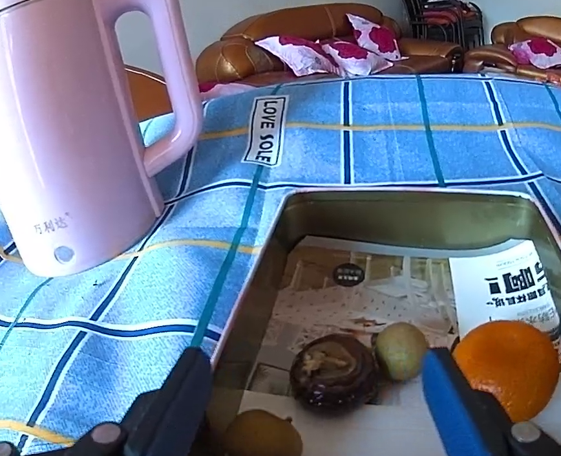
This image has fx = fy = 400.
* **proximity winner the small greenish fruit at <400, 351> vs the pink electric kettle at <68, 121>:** The small greenish fruit
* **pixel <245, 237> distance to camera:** 10.9 inches
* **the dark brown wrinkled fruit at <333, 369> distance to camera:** 5.9 inches
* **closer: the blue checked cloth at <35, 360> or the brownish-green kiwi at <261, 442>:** The brownish-green kiwi
